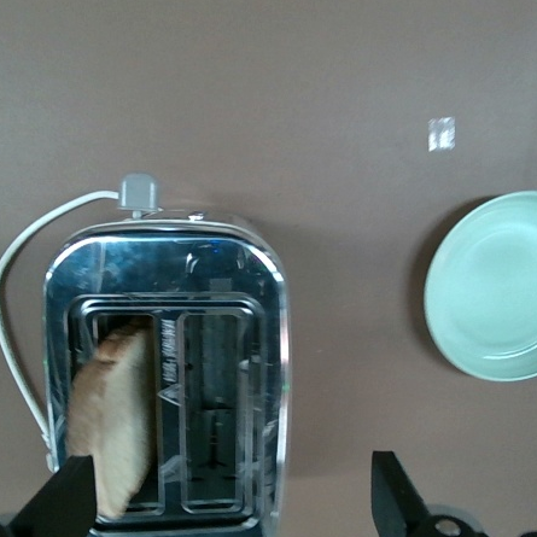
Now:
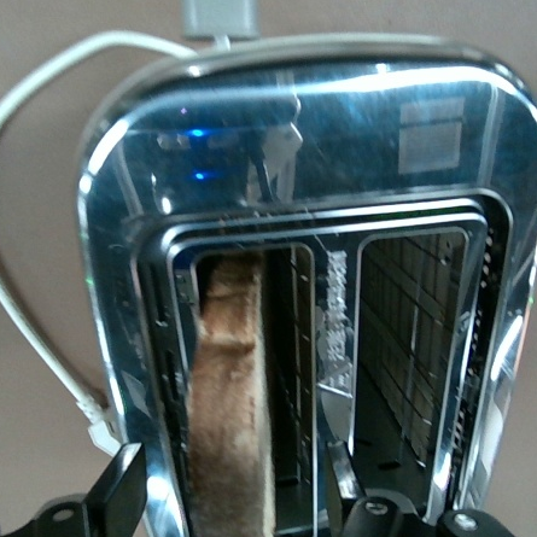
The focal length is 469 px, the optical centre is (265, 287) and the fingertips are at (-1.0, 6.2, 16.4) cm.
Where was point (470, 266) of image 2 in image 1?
[241, 334]
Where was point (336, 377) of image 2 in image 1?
[169, 391]
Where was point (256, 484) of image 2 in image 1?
[98, 423]
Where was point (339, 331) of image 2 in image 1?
[170, 363]
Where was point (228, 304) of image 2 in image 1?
[113, 343]
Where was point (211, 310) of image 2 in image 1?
[103, 345]
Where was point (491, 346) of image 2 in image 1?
[261, 382]
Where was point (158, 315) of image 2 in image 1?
[77, 346]
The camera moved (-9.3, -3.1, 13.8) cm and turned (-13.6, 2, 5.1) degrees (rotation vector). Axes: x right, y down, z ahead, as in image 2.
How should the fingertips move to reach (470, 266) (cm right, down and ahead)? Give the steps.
Match in image 1: (241, 334)
Lens distortion: small
Corrected for the turn = (241, 334) rotated by (13.6, -2, -5.1) degrees = (224, 225)
Disparity in x = 224 - 470 = -246 px
Pixels from centre = 224 - 265 = -41 px
Depth = (focal length * move right - pixels from centre * move ahead) / disparity = (469 * (-9.3) - (-41) * 13.8) / (-246) = (-4361.7 - (-565.8)) / (-246) = -3795.9 / (-246) = 15.4 cm
Right of the camera = (x - centre x) * depth / focal length = (470 - 265) * 15.4 / 469 = 6.7 cm
Down from the camera = (y - centre y) * depth / focal length = (266 - 287) * 15.4 / 469 = -0.7 cm
From the fingertips = (right, down, depth) - fingertips = (6.7, -0.7, 15.4) - (-1.0, 6.2, 16.4) = (7.7, -6.9, -1.0) cm
Between the fingers? no
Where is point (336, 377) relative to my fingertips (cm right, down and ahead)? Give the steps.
Match in image 1: (169, 391)
Lens distortion: small
Corrected for the turn = (169, 391) rotated by (13.6, -2, -5.1) degrees = (159, 287)
Disparity in x = 159 - 336 = -177 px
Pixels from centre = 159 - 265 = -106 px
Depth = (focal length * move right - pixels from centre * move ahead) / disparity = (469 * (-9.3) - (-106) * 13.8) / (-177) = (-4361.7 - (-1462.8)) / (-177) = -2898.9 / (-177) = 16.4 cm
Right of the camera = (x - centre x) * depth / focal length = (336 - 265) * 16.4 / 469 = 2.5 cm
Down from the camera = (y - centre y) * depth / focal length = (377 - 287) * 16.4 / 469 = 3.1 cm
From the fingertips = (right, down, depth) - fingertips = (2.5, 3.1, 16.4) - (-1.0, 6.2, 16.4) = (3.5, -3.1, 0.0) cm
Between the fingers? no
